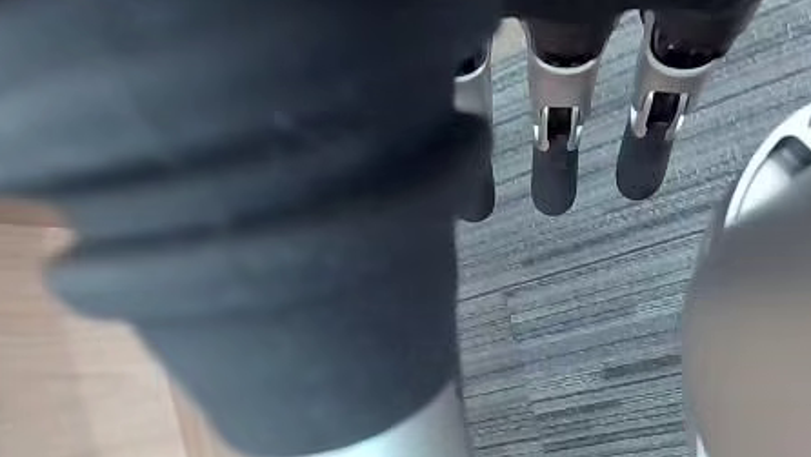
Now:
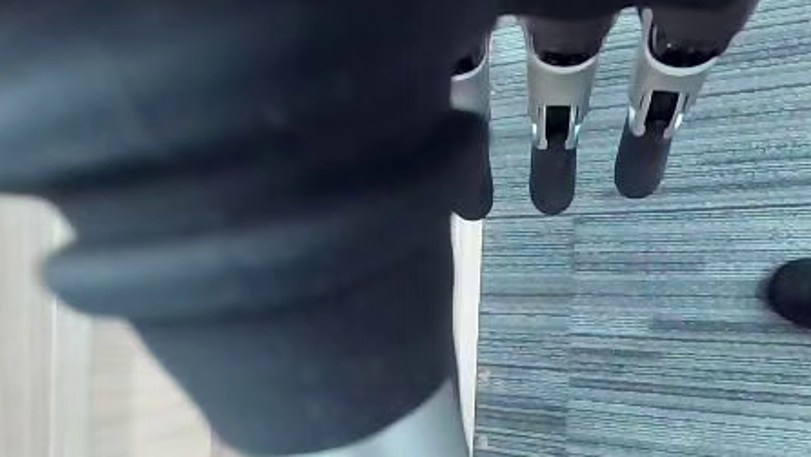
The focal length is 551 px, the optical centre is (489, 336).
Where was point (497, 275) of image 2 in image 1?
hidden
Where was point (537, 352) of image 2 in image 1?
[506, 427]
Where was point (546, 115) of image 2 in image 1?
on the gripper
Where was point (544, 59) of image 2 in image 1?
on the gripper
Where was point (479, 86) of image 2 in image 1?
on the gripper
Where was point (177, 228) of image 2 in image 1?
on the gripper
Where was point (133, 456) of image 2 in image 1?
out of view
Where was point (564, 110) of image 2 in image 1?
on the gripper
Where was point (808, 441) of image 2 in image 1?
hidden
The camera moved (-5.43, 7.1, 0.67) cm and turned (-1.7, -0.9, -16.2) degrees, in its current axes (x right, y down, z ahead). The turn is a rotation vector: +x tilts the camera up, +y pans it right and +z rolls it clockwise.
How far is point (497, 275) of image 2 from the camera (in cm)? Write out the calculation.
Match in image 1: hidden, so can't triangulate
Depth ≈ 65.4 cm
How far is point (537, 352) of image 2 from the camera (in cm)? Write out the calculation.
Match in image 1: (506, 427)
Lens distortion: small
Without the rotation = (506, 427) rotated by (1.7, 0.9, 16.2) degrees = (491, 413)
Parallax in y = 413 − 352 = 61 px
Pixels from centre = 413 − 336 = 77 px
Depth = (focal length × move down − pixels from centre × move ahead) / parallax = (551 × 7.1 − 77 × 0.67) / 61 = (3912.1 − 51.59) / 61 = 3860.51 / 61 = 63.3 cm
